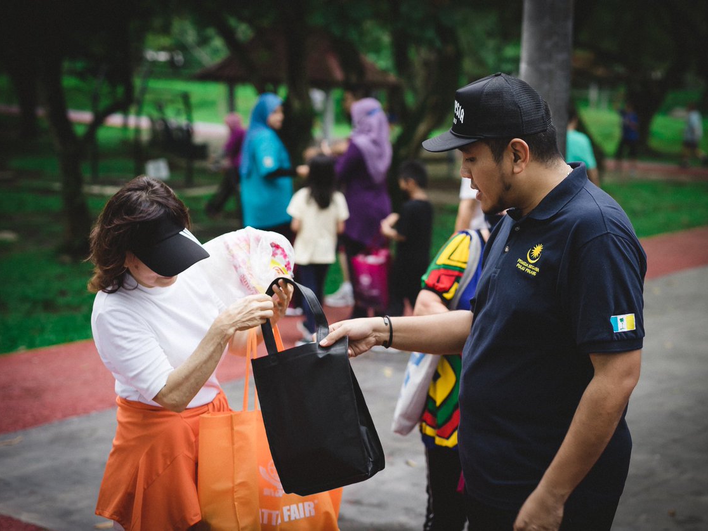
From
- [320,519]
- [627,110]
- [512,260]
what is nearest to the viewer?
[512,260]

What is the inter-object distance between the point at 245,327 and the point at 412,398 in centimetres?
116

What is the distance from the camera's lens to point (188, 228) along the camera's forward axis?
9.05 feet

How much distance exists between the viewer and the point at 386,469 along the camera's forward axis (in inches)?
191

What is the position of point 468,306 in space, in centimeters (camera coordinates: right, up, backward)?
(48, -17, -319)

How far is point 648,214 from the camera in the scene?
1640 centimetres

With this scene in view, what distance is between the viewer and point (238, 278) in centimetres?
277

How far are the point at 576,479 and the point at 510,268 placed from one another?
0.59 meters

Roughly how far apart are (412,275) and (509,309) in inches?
184

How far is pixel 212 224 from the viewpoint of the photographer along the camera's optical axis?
13499 millimetres

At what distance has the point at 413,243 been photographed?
21.9 feet

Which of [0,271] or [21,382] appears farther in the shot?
[0,271]

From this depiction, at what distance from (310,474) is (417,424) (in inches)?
57.4

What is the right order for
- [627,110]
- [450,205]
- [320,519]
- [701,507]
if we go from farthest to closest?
1. [627,110]
2. [450,205]
3. [701,507]
4. [320,519]

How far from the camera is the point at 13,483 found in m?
4.59

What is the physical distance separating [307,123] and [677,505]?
29.5ft

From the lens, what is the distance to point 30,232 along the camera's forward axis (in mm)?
13056

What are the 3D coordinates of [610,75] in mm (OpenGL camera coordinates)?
(14391, 10635, -42572)

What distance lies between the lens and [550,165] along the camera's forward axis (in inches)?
84.8

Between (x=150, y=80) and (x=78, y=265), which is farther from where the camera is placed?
(x=150, y=80)

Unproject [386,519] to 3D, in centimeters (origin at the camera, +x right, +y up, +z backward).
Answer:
(18, -142, -426)

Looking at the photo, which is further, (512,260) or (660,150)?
(660,150)

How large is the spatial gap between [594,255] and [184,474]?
150 cm
